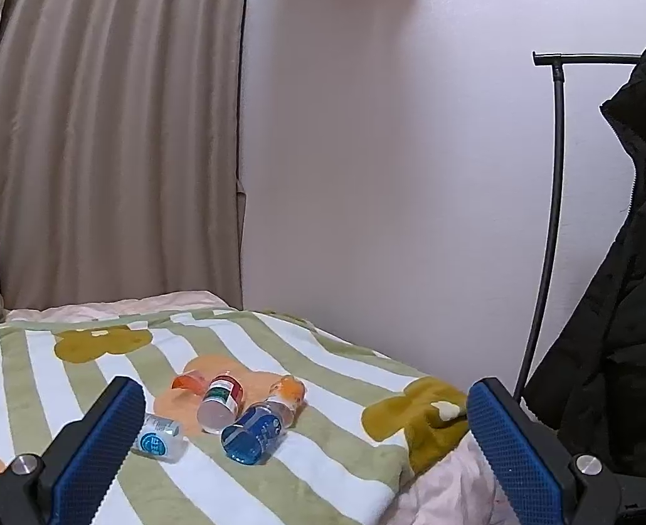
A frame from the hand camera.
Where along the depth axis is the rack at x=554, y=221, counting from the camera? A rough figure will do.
0.54 m
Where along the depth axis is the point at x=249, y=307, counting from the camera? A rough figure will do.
1.48 m
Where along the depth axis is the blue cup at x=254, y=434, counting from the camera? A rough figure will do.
0.48 m
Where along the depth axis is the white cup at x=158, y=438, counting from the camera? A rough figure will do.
0.46 m
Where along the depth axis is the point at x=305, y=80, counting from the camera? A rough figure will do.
1.17 m
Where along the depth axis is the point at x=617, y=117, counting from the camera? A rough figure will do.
0.39 m
